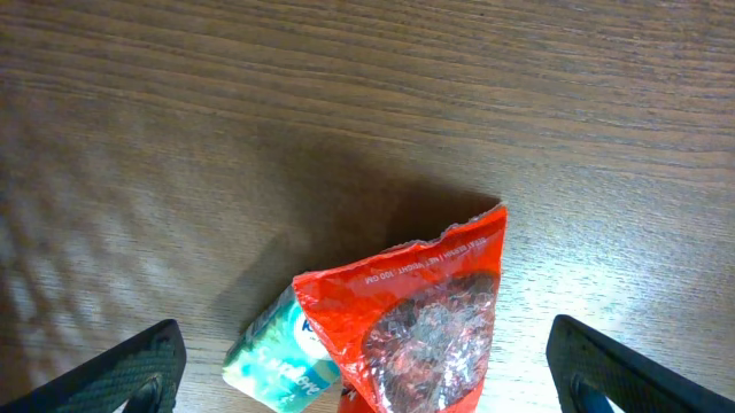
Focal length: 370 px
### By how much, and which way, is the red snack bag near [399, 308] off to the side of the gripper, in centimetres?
1.4 centimetres right

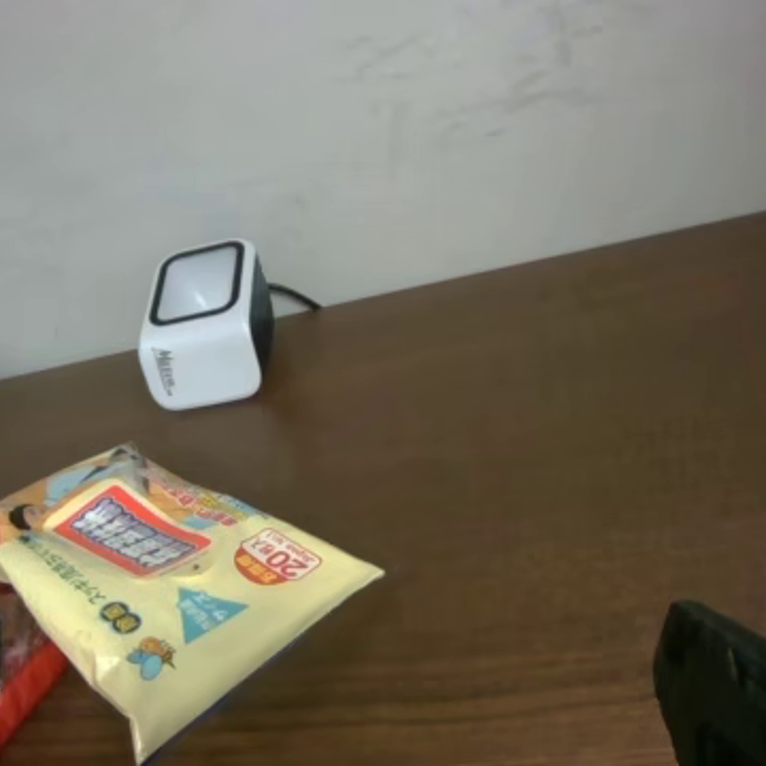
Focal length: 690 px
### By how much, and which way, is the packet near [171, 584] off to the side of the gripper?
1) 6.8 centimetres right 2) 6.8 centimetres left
2

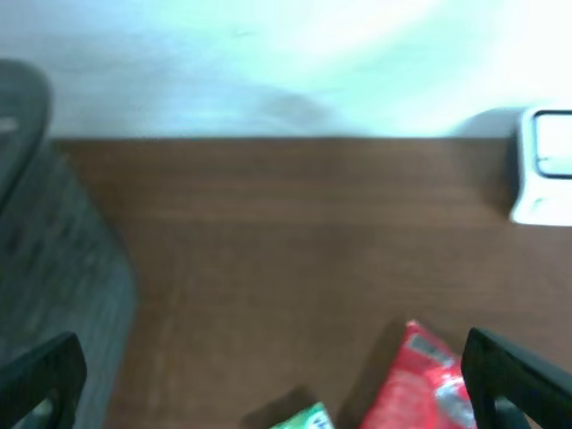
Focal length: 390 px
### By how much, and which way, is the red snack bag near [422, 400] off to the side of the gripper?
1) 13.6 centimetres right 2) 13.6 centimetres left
1

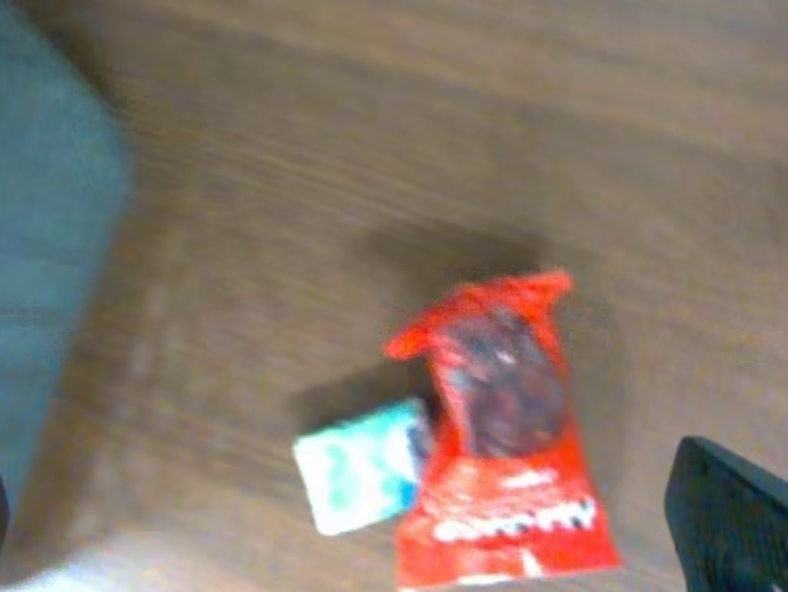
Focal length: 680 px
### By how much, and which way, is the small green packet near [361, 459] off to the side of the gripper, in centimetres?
1.1 centimetres right

